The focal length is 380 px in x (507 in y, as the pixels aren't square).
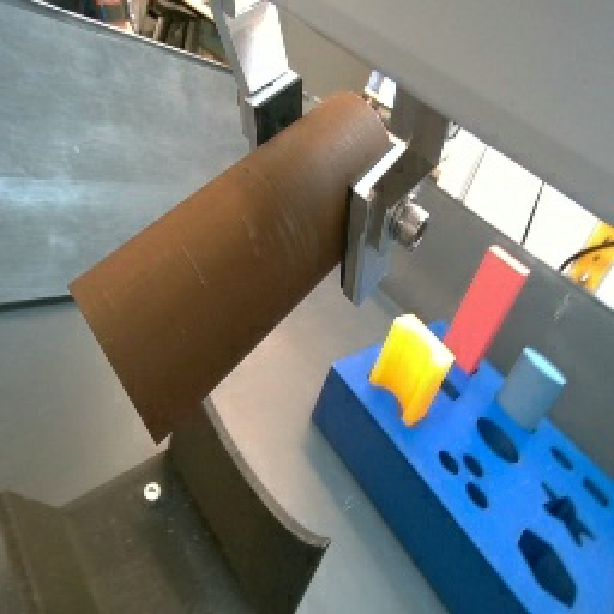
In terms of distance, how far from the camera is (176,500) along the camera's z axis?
0.241 m

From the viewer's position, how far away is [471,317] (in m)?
0.408

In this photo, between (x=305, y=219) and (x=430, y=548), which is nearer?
(x=305, y=219)

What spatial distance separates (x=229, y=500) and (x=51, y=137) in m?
0.293

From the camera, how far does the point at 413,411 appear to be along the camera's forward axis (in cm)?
30.9

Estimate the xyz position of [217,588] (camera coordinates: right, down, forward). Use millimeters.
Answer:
(-48, 123, 215)

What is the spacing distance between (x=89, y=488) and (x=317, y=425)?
7.38 inches

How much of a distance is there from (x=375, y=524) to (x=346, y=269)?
21.9 centimetres

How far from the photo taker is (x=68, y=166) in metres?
0.341

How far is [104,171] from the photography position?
0.364 meters

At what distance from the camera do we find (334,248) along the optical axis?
12.9cm

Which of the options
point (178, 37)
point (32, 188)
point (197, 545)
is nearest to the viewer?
point (197, 545)

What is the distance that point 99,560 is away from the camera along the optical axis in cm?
20.2

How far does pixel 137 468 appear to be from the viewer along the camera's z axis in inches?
9.67

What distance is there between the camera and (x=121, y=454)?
0.256 metres

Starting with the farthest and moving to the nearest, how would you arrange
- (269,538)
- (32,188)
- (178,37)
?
(178,37) → (32,188) → (269,538)

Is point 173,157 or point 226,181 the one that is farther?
point 173,157

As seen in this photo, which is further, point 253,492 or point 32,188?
point 32,188

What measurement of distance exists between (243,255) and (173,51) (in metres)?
0.425

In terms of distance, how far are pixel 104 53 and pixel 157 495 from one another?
0.340 metres

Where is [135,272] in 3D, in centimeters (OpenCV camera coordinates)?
(-4.5, -0.7, 10.2)

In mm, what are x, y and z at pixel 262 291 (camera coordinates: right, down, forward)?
(-11, -4, 113)

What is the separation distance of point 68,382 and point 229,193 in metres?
0.231
